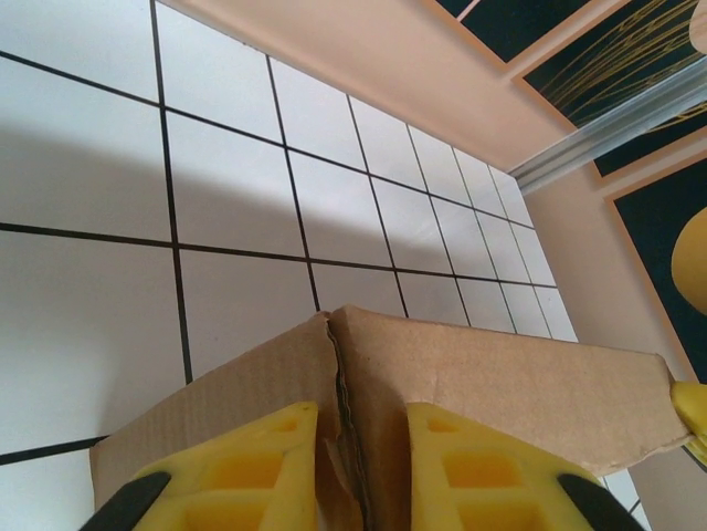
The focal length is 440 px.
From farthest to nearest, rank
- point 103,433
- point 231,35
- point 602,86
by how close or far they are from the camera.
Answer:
point 602,86
point 231,35
point 103,433

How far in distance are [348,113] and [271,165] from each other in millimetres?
145

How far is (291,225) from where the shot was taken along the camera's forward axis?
325mm

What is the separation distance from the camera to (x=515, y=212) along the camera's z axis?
0.671 metres

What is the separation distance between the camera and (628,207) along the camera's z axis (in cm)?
67.3

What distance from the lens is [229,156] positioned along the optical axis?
0.309m

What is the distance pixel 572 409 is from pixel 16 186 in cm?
26.9

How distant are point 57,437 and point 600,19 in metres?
0.614

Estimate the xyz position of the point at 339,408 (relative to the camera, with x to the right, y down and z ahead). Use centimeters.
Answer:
(-0.3, 3.1, 9.5)

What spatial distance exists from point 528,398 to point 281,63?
0.358 metres

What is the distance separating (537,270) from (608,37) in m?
0.307

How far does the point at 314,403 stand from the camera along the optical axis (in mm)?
92

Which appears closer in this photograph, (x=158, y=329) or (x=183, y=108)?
(x=158, y=329)

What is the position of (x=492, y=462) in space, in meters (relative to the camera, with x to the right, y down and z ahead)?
(0.024, 0.033, 0.073)

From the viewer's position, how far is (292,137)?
0.365 metres

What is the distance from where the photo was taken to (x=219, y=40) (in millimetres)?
349

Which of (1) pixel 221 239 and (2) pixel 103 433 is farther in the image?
(1) pixel 221 239

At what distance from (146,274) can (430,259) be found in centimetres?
28.2

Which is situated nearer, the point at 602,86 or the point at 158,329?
the point at 158,329

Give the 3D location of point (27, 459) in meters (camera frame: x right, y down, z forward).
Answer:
(-0.129, 0.076, 0.172)

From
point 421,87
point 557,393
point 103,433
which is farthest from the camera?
point 421,87

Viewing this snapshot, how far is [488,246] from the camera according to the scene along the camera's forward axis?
0.555 meters

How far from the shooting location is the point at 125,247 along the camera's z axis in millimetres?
232
